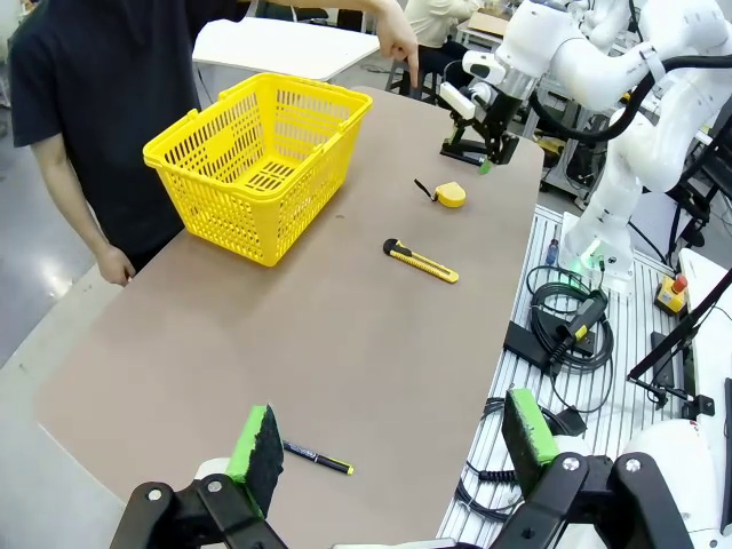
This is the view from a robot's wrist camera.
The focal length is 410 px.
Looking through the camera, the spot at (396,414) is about 0.54 meters away.
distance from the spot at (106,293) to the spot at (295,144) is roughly 1.38 meters
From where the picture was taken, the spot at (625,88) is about 0.51 meters away.
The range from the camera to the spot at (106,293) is 1.65 meters.
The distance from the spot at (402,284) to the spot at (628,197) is 0.59 meters.
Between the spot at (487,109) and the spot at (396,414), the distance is 0.50 meters.
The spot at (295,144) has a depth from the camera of 0.82 meters.
